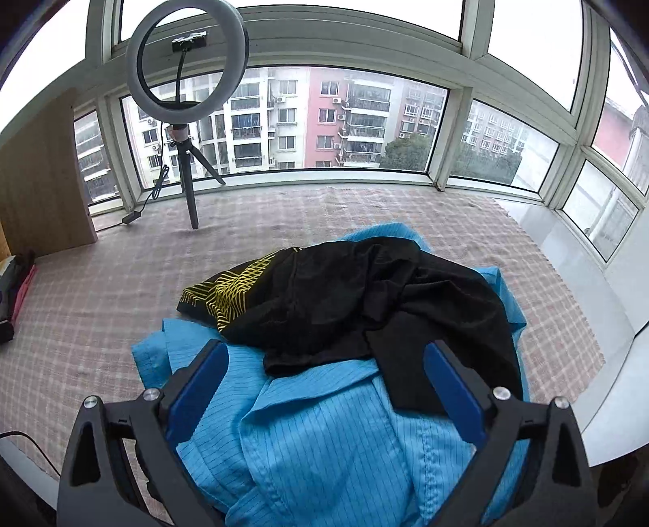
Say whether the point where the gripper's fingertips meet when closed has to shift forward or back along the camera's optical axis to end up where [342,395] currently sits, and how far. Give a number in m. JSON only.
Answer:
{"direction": "forward", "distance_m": 0.047}

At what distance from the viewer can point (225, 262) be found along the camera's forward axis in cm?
42.0

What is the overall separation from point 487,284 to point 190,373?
258 mm

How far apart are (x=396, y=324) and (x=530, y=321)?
377 mm

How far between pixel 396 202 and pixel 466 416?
591 millimetres

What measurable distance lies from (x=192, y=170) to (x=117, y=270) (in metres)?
0.327

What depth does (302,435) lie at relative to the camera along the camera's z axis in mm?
150

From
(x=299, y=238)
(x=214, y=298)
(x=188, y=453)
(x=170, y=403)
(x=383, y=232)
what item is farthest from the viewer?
(x=299, y=238)

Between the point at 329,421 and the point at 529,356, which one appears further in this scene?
the point at 529,356

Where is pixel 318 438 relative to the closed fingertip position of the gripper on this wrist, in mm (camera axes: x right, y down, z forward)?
(-6, 83, 19)

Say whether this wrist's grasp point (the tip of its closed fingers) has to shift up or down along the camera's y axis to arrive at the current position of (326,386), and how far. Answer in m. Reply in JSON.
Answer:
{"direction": "down", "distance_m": 0.054}

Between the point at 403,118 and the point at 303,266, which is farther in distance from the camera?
the point at 403,118

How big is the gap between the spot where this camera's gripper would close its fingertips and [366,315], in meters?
0.116

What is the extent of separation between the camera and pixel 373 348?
21.3cm

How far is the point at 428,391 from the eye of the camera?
16.8 centimetres

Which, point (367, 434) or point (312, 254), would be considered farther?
point (312, 254)

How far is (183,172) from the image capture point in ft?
1.373

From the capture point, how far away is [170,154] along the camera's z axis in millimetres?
506

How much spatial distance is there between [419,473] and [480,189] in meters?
0.880

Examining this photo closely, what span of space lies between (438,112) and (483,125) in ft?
0.603

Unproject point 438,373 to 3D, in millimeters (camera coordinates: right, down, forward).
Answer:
(48, 45, 94)

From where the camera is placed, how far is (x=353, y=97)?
50.7cm

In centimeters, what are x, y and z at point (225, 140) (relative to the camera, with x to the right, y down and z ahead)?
(-25.1, -32.4, 53.0)

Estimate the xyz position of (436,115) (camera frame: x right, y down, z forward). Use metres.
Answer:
(0.314, -0.438, 0.560)

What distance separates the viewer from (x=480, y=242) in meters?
0.526

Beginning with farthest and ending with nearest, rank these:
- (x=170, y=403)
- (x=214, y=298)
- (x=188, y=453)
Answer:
(x=214, y=298) → (x=188, y=453) → (x=170, y=403)

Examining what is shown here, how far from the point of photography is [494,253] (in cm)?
50.3
